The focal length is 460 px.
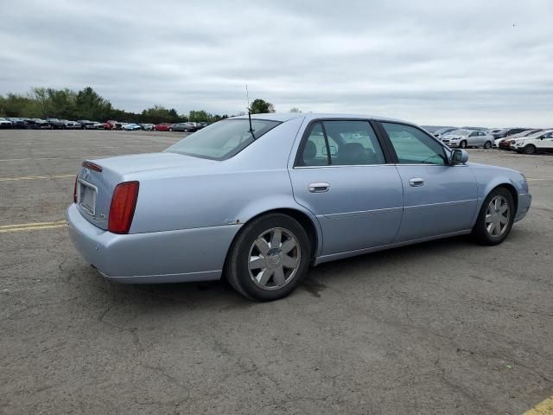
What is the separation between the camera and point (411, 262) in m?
4.56

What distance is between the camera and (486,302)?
11.8 feet

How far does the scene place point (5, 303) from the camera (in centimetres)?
341

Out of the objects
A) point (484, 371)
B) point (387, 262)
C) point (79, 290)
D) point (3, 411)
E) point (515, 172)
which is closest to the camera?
point (3, 411)

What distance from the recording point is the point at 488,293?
3771 millimetres

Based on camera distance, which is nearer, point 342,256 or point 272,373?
point 272,373

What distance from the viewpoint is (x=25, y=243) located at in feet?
16.1

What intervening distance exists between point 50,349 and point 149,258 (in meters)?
0.79

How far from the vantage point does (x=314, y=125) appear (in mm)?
3934

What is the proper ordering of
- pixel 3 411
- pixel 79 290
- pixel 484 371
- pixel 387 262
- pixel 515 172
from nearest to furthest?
pixel 3 411
pixel 484 371
pixel 79 290
pixel 387 262
pixel 515 172

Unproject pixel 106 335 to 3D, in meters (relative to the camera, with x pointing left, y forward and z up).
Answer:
(1.10, 2.98, -0.83)

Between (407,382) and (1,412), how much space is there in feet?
6.75

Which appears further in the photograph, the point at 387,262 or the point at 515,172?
the point at 515,172

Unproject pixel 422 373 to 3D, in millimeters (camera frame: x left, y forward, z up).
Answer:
(-826, 2590, -938)

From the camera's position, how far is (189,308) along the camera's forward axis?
135 inches

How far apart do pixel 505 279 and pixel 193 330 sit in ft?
9.21

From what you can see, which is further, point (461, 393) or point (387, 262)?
point (387, 262)

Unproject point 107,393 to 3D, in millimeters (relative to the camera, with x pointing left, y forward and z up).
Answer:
(872, 2371, -962)

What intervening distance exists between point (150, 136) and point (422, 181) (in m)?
41.8

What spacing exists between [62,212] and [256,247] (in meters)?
4.35

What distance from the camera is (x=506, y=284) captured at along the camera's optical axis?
3.97 m

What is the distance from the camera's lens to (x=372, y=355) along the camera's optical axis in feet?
9.11

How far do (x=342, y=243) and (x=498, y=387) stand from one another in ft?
5.52
